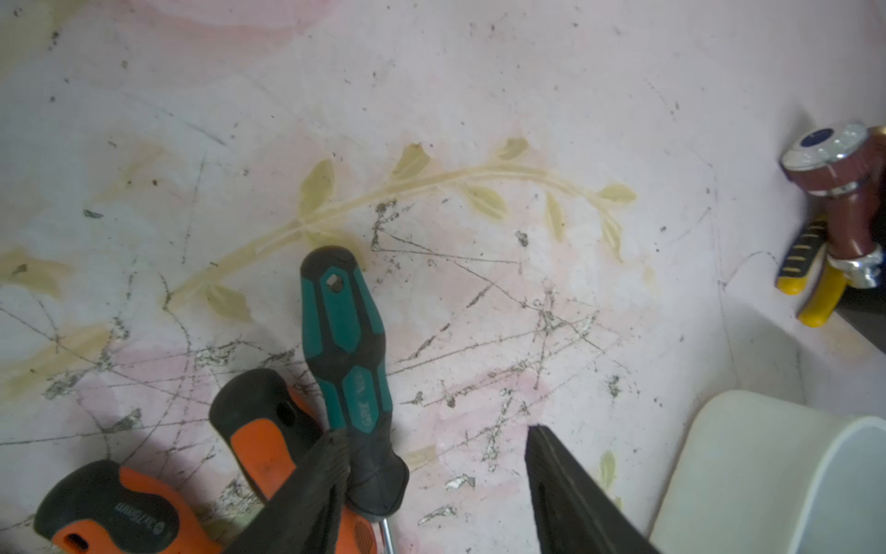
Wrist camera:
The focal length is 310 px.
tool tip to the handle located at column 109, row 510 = 5 inches
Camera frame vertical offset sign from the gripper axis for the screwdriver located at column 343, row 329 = Up
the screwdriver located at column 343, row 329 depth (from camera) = 5 inches
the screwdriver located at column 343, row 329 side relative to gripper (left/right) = Left
